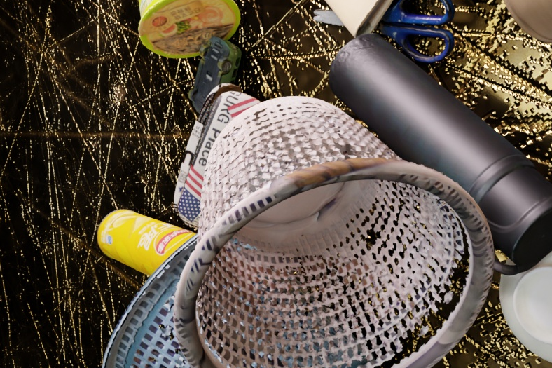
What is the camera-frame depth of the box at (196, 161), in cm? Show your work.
Edge pixels: (241, 91), (179, 215)
True size parallel to the image plane ≈ 15.4 cm
Apparent size = sqrt((241 - 179)^2 + (215 - 91)^2) = 139 px
Focal length ≈ 640 px
Distance from the camera = focal length * true size / apparent size = 640 * 15.4 / 139 = 70.9 cm
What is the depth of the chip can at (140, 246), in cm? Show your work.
Edge pixels: (101, 220), (179, 247)
True size parallel to the image plane ≈ 10.0 cm
Apparent size = sqrt((179 - 101)^2 + (247 - 220)^2) = 83 px
Distance from the camera = focal length * true size / apparent size = 640 * 10.0 / 83 = 77.1 cm
